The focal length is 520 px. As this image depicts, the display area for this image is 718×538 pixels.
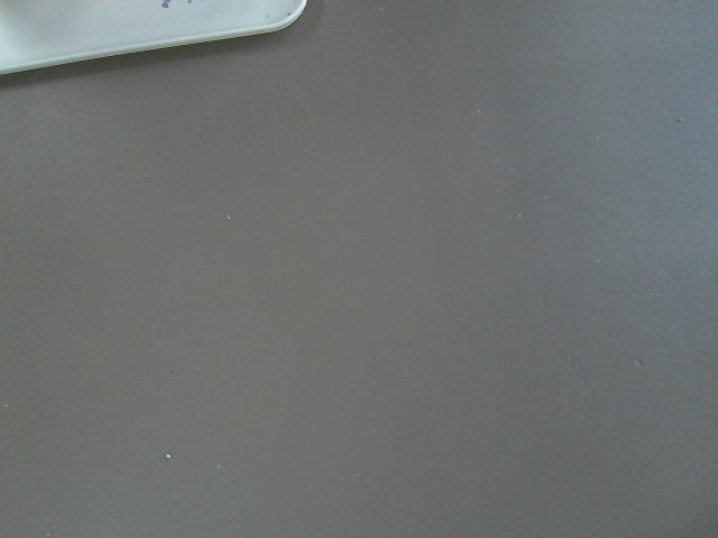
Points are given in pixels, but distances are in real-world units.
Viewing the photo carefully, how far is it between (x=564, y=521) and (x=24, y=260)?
45.0cm

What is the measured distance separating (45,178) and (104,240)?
6.8cm

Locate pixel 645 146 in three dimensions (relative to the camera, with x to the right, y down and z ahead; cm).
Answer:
(22.5, -9.9, 41.0)

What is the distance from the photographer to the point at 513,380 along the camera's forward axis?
393 millimetres

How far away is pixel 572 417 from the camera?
39.1cm

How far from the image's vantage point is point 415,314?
0.396 meters

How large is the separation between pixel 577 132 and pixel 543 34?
3.33 inches

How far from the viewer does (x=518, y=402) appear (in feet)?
1.284

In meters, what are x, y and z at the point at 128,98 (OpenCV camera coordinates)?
(-0.180, -0.136, 0.407)

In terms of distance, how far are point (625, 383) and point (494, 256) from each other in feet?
0.451

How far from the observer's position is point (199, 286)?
15.56 inches

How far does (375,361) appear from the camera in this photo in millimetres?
392

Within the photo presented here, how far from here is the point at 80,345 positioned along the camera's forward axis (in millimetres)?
390

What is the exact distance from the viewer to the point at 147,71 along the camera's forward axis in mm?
409

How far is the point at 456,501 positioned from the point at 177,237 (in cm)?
28.7

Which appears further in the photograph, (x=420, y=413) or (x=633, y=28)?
(x=633, y=28)

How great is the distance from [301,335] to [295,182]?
11.8cm

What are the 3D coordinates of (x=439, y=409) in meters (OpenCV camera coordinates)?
(0.060, 0.103, 0.390)

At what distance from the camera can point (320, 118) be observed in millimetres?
408
